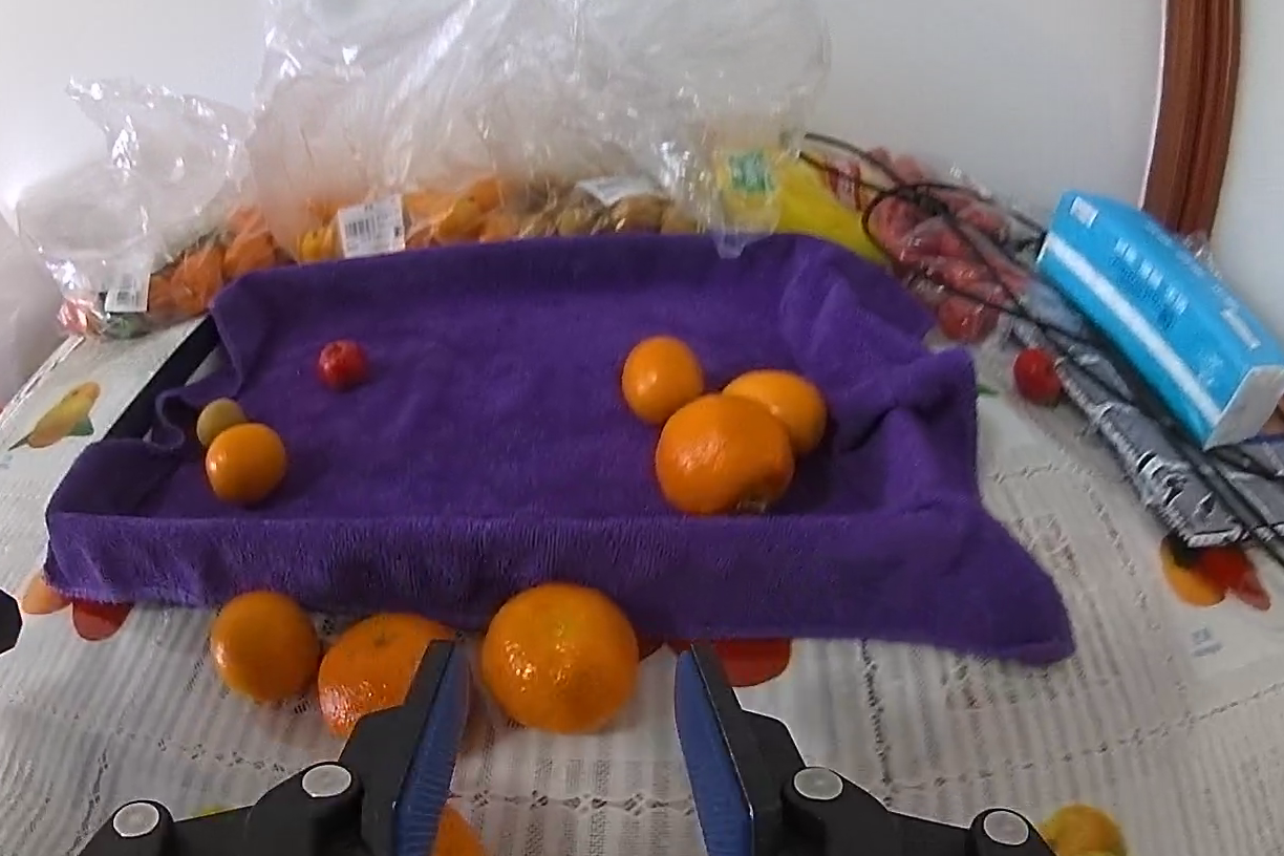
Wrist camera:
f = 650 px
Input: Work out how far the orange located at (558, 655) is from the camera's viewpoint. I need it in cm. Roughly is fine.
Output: 16
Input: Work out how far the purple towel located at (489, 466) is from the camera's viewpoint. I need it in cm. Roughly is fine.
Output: 24
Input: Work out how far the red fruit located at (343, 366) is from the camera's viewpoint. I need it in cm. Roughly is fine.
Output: 28
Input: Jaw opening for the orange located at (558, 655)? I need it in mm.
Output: 40
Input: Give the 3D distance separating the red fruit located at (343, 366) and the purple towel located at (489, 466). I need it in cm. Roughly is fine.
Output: 10
